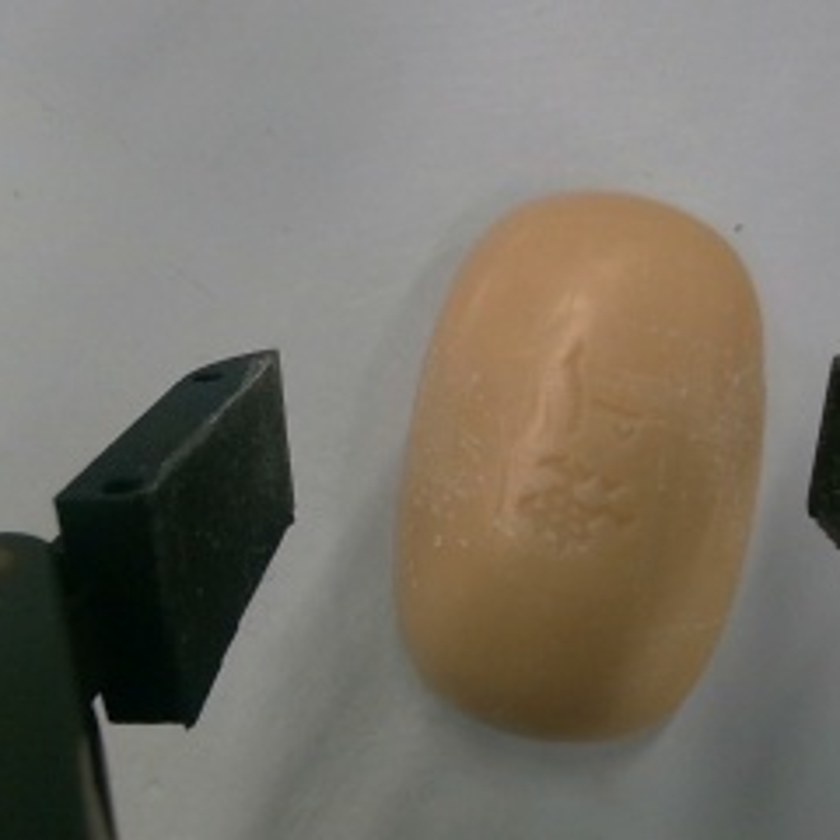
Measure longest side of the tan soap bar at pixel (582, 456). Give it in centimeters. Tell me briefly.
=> Roughly 9.3 cm at its longest.
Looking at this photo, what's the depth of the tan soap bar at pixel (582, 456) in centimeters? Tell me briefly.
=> Roughly 12.1 cm from the viewpoint.
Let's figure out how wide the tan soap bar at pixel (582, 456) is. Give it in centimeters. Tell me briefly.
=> 5.9 cm
